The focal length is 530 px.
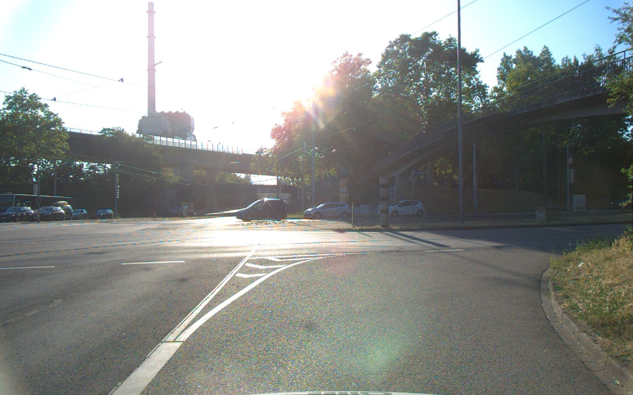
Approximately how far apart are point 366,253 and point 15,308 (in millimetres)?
9456

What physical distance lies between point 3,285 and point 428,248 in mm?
11855

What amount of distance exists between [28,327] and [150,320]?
4.67 ft

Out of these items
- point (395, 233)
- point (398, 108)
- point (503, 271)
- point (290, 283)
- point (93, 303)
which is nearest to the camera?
point (93, 303)

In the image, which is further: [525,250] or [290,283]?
[525,250]

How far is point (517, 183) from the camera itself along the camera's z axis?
240ft

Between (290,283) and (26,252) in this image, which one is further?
(26,252)

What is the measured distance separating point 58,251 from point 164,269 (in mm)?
6368

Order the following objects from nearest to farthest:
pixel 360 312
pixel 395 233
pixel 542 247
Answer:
pixel 360 312
pixel 542 247
pixel 395 233

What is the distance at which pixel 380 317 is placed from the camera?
7066 mm

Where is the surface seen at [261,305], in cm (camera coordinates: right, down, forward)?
(-88, 155, 777)

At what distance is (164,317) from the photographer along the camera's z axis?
23.4 feet

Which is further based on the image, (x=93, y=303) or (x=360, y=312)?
(x=93, y=303)

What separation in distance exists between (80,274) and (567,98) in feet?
78.9

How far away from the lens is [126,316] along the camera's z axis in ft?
23.2

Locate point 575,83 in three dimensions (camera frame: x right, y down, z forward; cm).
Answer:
(1248, -521, 2614)

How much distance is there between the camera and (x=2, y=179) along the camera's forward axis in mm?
76810

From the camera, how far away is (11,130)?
77.0 meters

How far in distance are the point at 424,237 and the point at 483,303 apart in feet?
44.0

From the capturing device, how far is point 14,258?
1425 cm

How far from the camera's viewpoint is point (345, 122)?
68.9m

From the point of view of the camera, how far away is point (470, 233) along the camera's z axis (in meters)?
23.8

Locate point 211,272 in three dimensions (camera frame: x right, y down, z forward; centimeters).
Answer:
(-238, 162, 1150)
